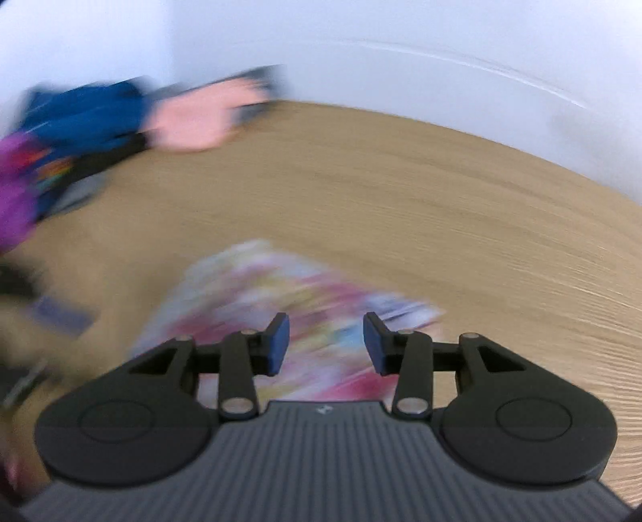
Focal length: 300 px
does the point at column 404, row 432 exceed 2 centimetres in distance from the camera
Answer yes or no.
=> yes
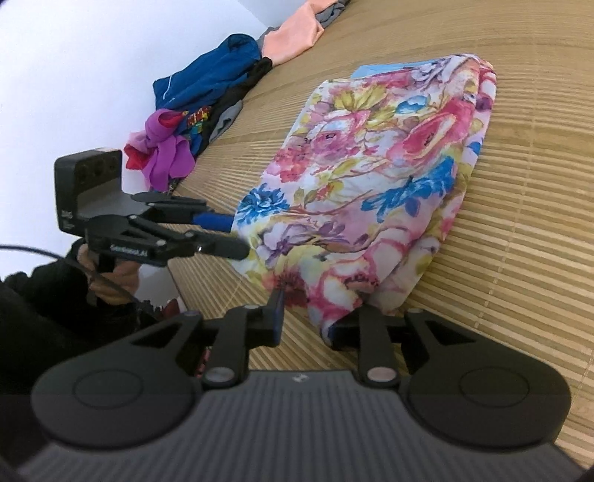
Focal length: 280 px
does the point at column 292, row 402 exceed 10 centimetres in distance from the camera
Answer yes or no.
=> no
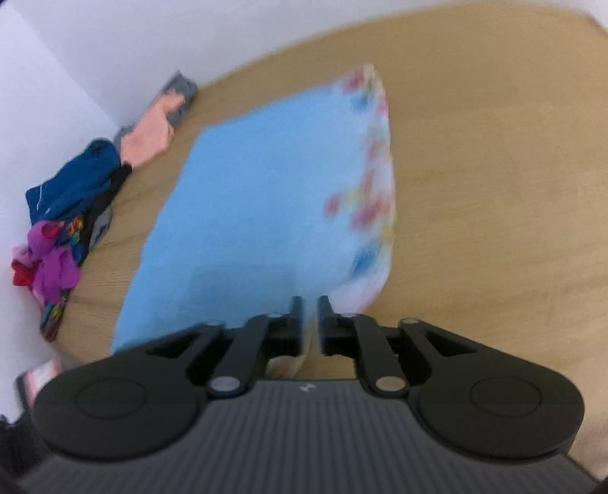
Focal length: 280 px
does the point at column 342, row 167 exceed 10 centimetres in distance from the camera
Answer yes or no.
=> yes
